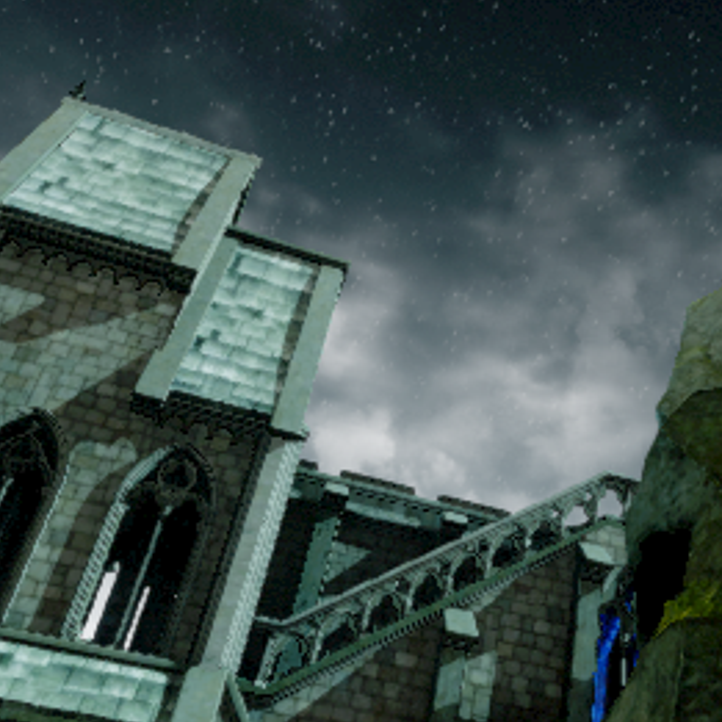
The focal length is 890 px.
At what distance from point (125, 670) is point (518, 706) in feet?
28.0

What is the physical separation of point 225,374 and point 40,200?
628 cm

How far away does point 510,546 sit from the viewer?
2486 centimetres

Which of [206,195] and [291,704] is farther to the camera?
[206,195]

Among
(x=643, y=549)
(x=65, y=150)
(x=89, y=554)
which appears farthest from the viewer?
(x=65, y=150)

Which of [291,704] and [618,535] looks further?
[618,535]

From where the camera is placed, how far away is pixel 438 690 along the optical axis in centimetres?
2049

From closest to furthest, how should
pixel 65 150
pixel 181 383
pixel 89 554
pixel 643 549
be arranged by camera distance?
1. pixel 643 549
2. pixel 89 554
3. pixel 181 383
4. pixel 65 150

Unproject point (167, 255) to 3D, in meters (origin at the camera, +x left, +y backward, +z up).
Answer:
(4.51, -22.68, 2.71)

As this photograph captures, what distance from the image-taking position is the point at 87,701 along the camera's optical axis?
1849cm

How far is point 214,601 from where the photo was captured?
2009cm

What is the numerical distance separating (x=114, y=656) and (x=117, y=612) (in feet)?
36.1

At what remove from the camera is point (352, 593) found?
2120 cm

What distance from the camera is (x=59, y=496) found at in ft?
67.7

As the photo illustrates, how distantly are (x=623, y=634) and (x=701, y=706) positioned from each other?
17.9 metres

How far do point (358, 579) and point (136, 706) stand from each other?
693cm

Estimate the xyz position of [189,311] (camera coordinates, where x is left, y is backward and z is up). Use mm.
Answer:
(4095, -23464, 1404)

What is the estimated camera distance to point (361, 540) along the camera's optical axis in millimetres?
24512

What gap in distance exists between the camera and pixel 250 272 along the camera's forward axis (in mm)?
25475

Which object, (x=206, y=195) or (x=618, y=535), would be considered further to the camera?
(x=206, y=195)

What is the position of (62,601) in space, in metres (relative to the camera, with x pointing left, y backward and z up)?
(5.71, -19.85, -4.64)

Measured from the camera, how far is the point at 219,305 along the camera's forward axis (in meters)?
24.2

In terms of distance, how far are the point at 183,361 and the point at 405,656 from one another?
856 cm
